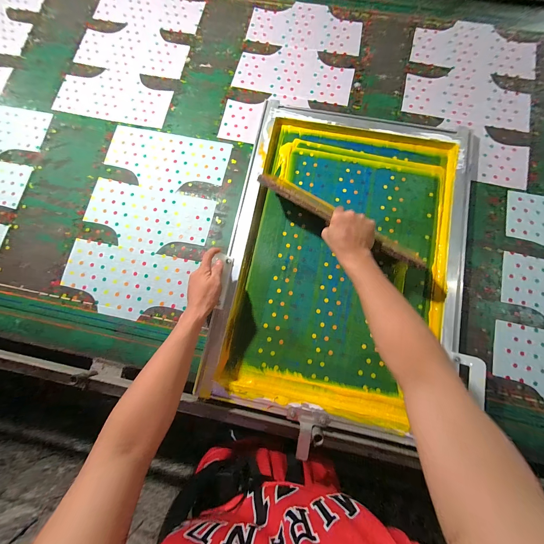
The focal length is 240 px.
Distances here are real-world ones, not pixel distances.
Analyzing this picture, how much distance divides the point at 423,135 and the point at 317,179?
287 millimetres

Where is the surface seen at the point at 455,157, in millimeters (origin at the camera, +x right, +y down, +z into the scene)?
(454, -283, 592)

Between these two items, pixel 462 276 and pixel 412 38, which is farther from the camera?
pixel 412 38

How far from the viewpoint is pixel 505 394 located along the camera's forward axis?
512 mm

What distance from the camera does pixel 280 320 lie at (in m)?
0.560

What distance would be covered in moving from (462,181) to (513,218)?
6.20 inches

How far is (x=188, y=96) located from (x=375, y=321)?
2.496ft

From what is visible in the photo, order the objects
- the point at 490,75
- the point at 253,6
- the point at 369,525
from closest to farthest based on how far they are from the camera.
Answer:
1. the point at 369,525
2. the point at 490,75
3. the point at 253,6

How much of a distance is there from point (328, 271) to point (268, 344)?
0.222 m

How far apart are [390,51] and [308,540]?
1.044 m

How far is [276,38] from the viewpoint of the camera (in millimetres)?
714

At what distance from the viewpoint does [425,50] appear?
68.6 centimetres

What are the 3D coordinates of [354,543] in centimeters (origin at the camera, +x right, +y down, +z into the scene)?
(7.5, 24.8, 22.0)

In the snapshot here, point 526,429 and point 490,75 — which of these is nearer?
point 526,429

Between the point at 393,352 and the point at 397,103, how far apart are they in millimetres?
670

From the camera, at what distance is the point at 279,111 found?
63.7 centimetres

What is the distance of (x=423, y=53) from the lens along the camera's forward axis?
0.686 meters

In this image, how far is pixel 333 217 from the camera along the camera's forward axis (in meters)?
0.472

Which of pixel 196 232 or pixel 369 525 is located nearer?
pixel 369 525

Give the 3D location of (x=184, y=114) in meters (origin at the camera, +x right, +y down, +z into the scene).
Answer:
(-0.243, -0.439, 0.668)

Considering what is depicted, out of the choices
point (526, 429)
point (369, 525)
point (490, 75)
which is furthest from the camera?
point (490, 75)

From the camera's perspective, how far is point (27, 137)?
676 millimetres

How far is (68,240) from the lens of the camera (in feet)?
2.011
